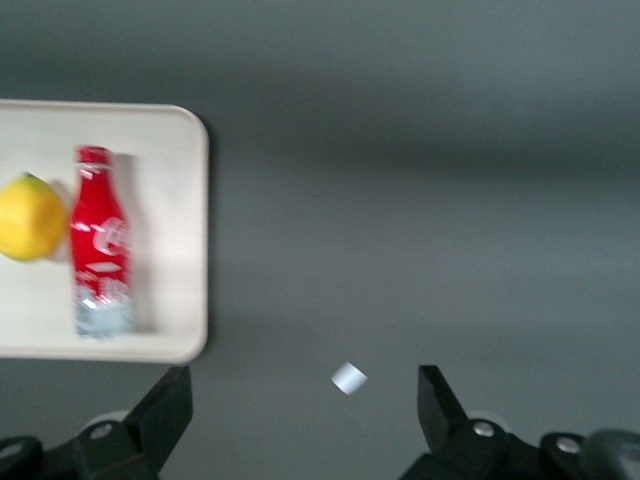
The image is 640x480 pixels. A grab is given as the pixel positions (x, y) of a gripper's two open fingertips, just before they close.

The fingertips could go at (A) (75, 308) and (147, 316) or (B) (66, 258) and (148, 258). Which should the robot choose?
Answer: B

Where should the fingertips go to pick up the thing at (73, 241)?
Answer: [[63, 243], [149, 239]]

